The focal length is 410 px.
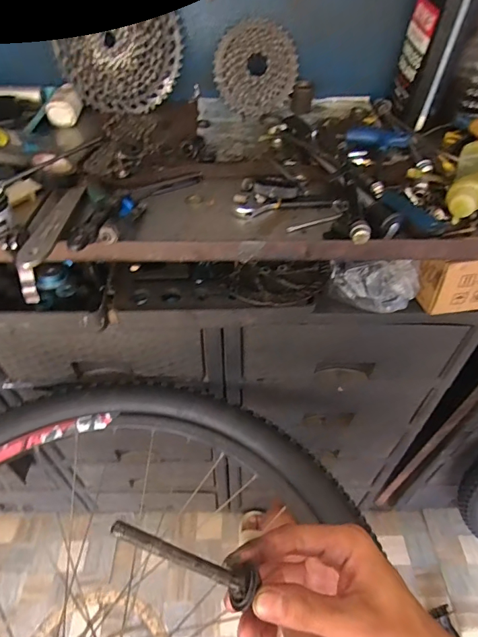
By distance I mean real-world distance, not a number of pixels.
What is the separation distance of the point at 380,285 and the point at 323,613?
36.1 cm

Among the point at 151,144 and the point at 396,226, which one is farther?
the point at 151,144

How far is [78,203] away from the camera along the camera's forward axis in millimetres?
474

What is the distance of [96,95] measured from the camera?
649 mm

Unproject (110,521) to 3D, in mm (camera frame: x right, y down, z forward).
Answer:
(-344, 542, 1086)

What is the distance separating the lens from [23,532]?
3.487ft

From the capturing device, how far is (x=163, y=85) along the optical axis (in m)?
0.642

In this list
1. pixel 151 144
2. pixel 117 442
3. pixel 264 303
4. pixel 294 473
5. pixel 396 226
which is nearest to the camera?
pixel 396 226

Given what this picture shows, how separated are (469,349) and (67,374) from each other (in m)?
0.606

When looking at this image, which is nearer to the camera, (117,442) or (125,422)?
(125,422)

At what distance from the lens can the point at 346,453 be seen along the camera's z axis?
0.850m

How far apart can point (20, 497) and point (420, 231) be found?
120.2 cm

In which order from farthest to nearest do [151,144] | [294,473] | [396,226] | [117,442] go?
[117,442], [151,144], [294,473], [396,226]

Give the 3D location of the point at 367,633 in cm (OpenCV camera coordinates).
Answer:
(7.7, 18.9, 24.4)

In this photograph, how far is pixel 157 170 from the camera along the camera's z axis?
1.793 feet

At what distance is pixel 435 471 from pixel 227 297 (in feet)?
2.448

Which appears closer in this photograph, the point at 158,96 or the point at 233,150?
the point at 233,150

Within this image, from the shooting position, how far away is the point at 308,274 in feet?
1.693

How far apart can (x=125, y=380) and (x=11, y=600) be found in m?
0.773

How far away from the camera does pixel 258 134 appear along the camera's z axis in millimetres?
623

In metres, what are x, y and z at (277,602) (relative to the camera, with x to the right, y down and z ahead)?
(0.024, 0.175, 0.250)

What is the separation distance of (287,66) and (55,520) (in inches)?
46.12

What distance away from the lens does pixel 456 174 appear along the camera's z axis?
522 mm
